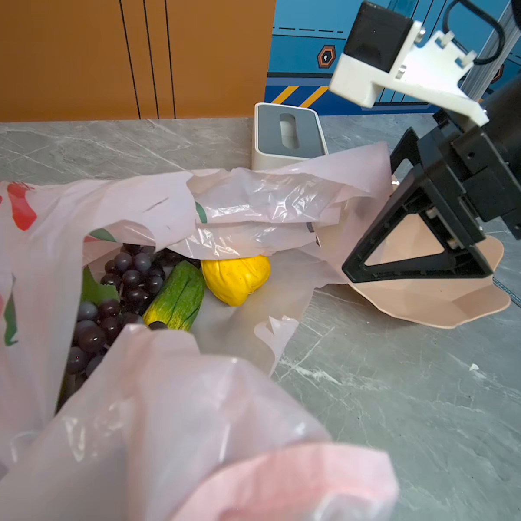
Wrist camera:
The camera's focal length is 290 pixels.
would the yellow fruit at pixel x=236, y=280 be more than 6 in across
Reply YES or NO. NO
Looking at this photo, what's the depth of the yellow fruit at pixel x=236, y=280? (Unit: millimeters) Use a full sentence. The z-distance from the camera to the yellow fruit at pixel x=236, y=280 is 298 mm.
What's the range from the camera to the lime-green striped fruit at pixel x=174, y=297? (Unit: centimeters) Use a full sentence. The lime-green striped fruit at pixel x=174, y=297 is at a depth of 28.6 cm.
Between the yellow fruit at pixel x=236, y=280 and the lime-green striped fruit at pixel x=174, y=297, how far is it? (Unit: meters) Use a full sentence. The vector from the lime-green striped fruit at pixel x=174, y=297 to the yellow fruit at pixel x=236, y=280 has a length of 0.062 m.
